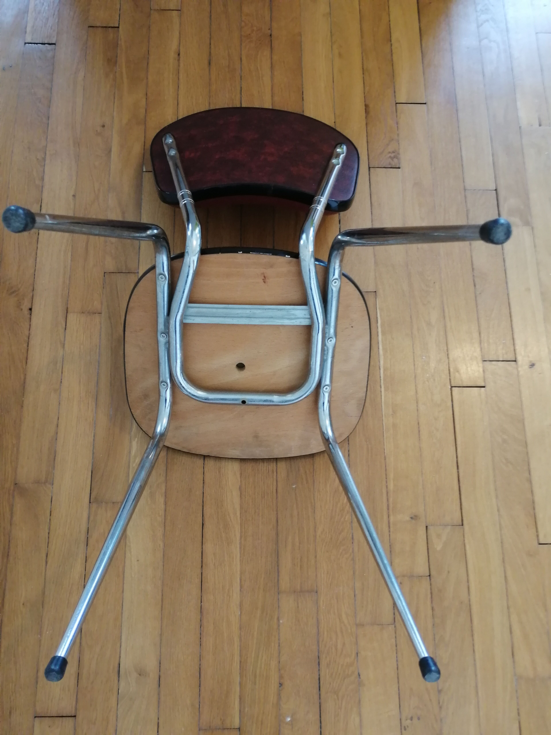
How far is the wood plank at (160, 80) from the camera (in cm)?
132.9
